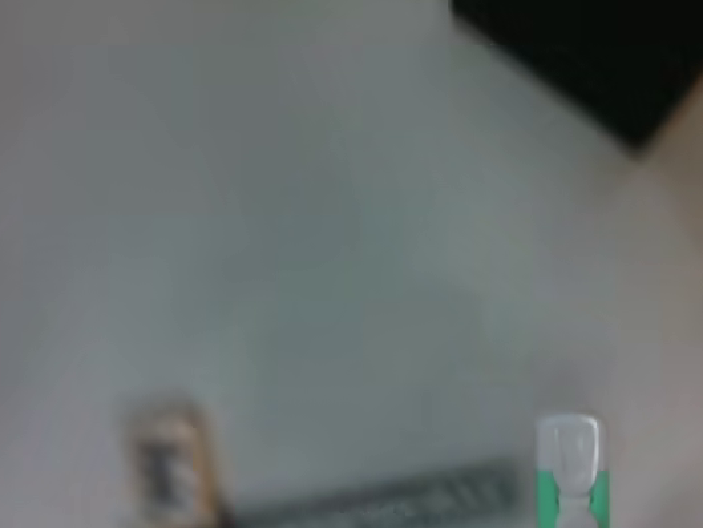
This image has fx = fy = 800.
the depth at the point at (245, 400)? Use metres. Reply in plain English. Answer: Seen from the camera, the point at (245, 400) lies at a depth of 0.243m.
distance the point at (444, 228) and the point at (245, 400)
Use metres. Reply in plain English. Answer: The distance separating the point at (444, 228) and the point at (245, 400) is roughly 0.080m.
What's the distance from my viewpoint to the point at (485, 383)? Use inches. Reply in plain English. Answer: Seen from the camera, the point at (485, 383) lies at a depth of 9.3in.
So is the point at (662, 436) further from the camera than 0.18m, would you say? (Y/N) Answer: Y
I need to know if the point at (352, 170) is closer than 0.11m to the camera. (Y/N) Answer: N
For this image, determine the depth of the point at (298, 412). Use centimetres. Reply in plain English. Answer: The point at (298, 412) appears at a camera distance of 24.1cm.
